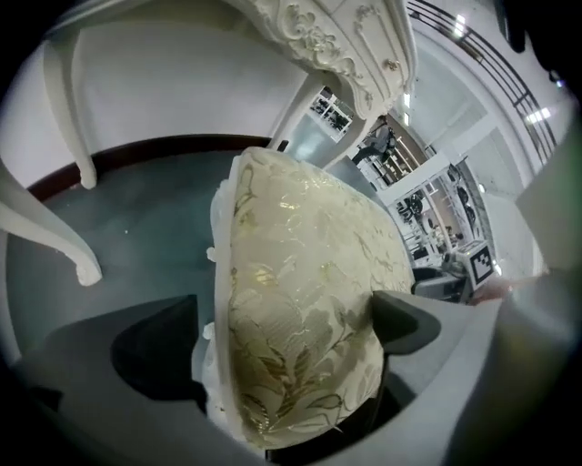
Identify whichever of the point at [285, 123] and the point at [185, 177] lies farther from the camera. The point at [285, 123].
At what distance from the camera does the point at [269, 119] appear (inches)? 25.7 inches.
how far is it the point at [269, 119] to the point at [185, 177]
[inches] 21.7 inches.
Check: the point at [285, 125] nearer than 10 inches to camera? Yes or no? No.
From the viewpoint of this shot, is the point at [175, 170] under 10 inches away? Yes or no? No.
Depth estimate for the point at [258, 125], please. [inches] 25.7 inches.
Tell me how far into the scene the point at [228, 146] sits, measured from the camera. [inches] 26.4 inches.
